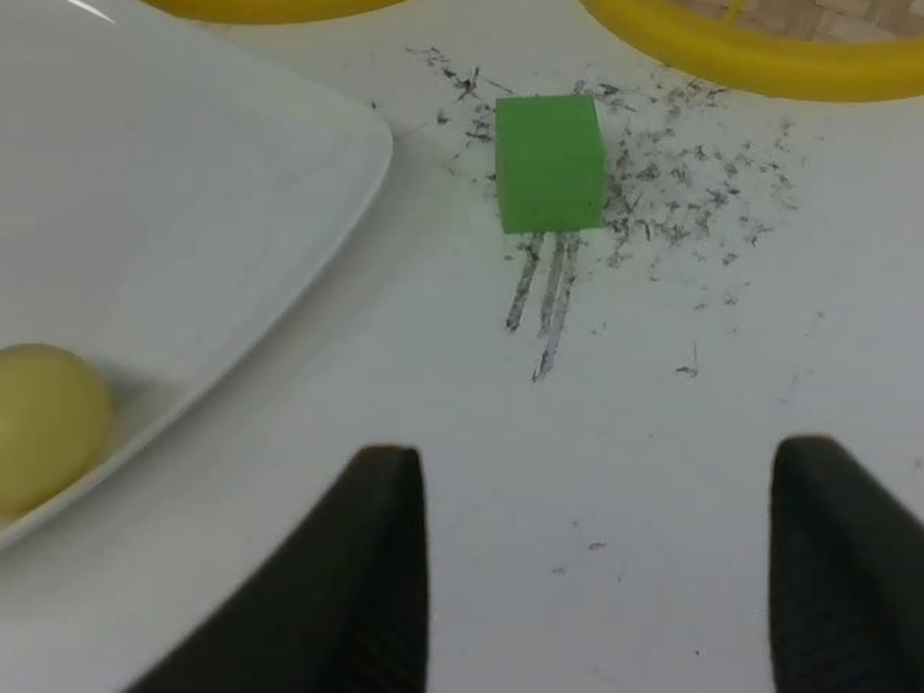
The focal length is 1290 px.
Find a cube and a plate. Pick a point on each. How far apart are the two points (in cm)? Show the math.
Cube: pixel (550, 145), depth ≈ 43.8 cm
Plate: pixel (10, 169), depth ≈ 46.0 cm
Gap across the image ≈ 19.1 cm
Depth gap = 46.0 - 43.8 = 2.2 cm
Total distance = sqrt(gap across the image^2 + depth gap^2) = sqrt(19.1^2 + 2.2^2) = 19.2 cm
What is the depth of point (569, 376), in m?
0.409
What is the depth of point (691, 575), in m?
0.360
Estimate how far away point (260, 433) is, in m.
0.387
